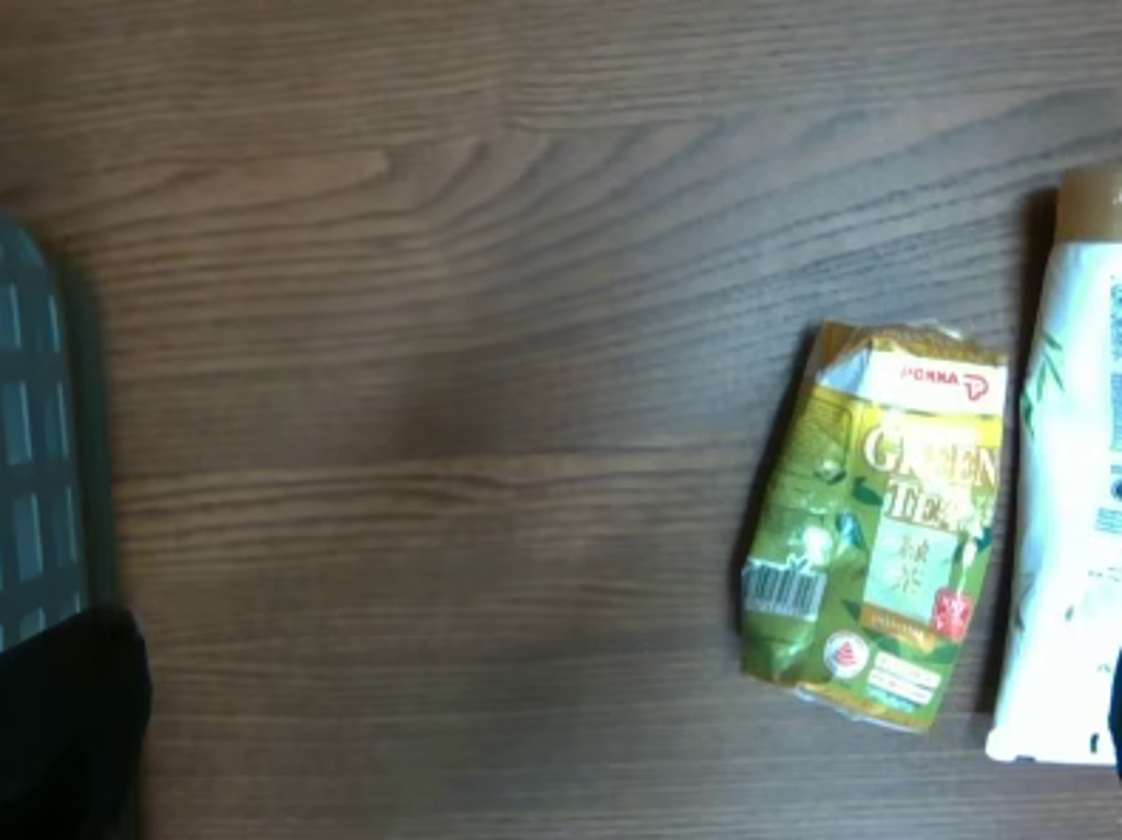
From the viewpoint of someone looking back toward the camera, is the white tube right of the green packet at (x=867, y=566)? no
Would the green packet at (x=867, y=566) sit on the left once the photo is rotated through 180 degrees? yes
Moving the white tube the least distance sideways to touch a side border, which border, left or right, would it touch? right
